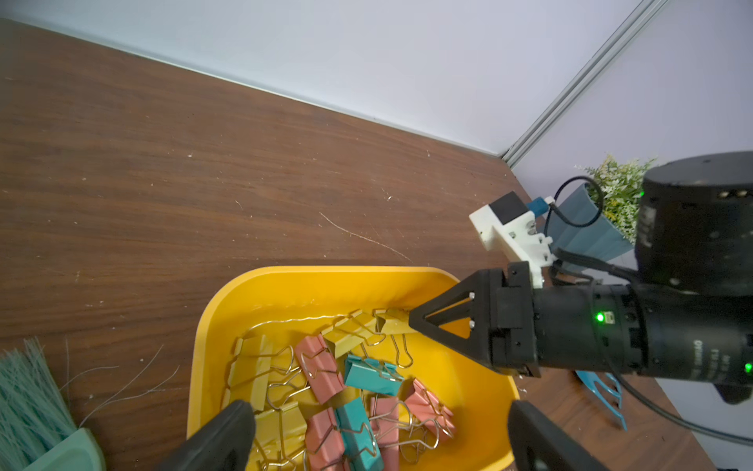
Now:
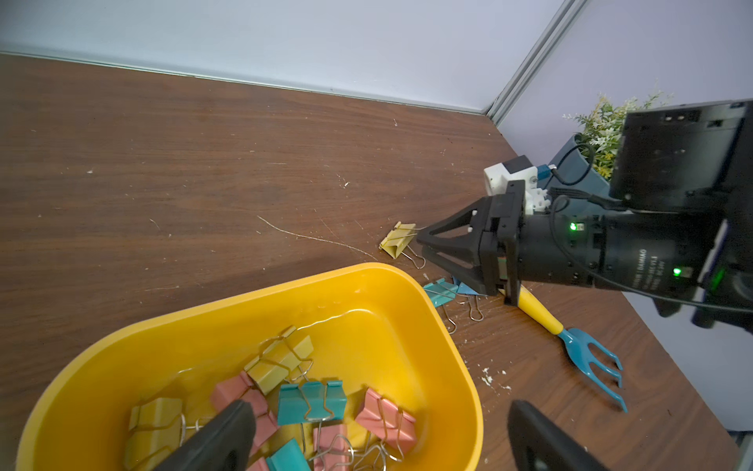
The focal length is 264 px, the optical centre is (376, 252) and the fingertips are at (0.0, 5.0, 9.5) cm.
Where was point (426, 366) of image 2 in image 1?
[465, 372]
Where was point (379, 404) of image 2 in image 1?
[425, 392]
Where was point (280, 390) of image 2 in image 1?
[347, 358]
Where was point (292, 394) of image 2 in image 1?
[358, 363]
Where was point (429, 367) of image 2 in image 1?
[467, 374]
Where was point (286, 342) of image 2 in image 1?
[355, 320]
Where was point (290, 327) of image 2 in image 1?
[357, 309]
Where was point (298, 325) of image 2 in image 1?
[364, 309]
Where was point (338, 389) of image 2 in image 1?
[393, 370]
